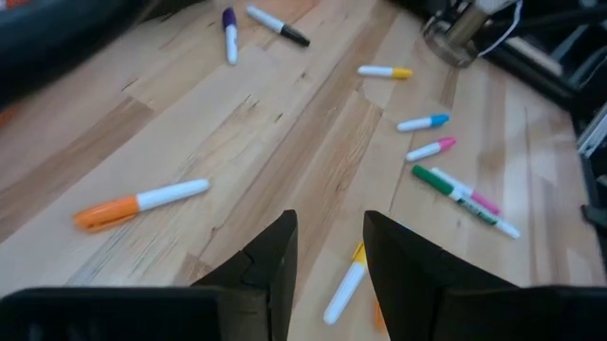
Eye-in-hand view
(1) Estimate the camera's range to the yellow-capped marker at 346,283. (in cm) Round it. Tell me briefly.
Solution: Roughly 23cm.
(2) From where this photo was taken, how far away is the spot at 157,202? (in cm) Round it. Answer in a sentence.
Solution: The spot at 157,202 sits about 22cm away.
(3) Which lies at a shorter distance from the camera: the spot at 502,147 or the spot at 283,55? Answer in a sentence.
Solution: The spot at 283,55 is closer.
